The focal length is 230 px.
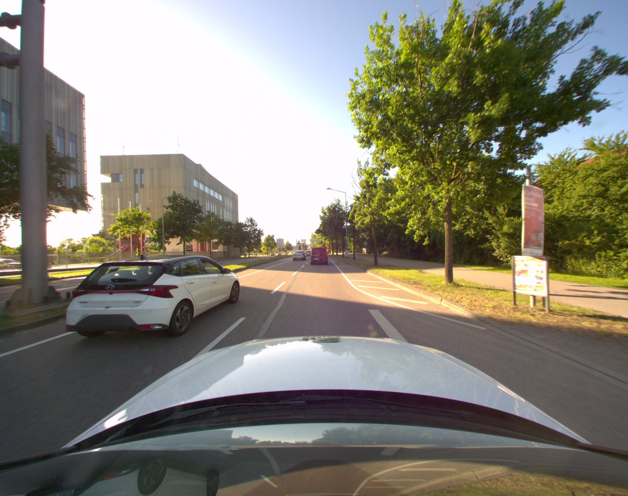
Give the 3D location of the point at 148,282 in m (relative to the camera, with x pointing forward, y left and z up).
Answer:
(3.64, 2.64, -0.54)

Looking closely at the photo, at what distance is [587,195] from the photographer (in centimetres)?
1138

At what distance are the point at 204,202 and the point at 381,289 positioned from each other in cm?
6285

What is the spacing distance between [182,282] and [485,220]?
34.1ft

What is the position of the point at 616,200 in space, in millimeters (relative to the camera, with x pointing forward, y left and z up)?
(10732, -13632, 2084)

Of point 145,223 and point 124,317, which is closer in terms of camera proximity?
point 124,317

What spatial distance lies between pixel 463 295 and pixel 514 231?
1189 cm

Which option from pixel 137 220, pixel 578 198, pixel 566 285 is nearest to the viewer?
pixel 566 285

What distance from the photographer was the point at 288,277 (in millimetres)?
13255

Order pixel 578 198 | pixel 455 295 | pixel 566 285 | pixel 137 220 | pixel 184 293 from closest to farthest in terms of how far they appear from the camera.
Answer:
pixel 184 293
pixel 455 295
pixel 566 285
pixel 578 198
pixel 137 220

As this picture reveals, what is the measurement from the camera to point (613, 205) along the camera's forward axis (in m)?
11.9

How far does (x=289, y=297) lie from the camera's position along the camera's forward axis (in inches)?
300

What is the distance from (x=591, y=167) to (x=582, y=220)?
3.00 m

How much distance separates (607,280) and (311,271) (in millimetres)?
13853

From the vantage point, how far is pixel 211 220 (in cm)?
4464

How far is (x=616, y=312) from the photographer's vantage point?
517cm

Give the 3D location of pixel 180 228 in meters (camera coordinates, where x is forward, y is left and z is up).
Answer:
(36.13, 21.13, 2.71)

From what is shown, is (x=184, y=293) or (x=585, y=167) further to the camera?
(x=585, y=167)

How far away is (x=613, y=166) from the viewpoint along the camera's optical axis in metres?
11.4

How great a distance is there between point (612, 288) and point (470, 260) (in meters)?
11.8

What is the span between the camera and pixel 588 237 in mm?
10627

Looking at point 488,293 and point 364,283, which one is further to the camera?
point 364,283

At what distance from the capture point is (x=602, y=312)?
5258 millimetres
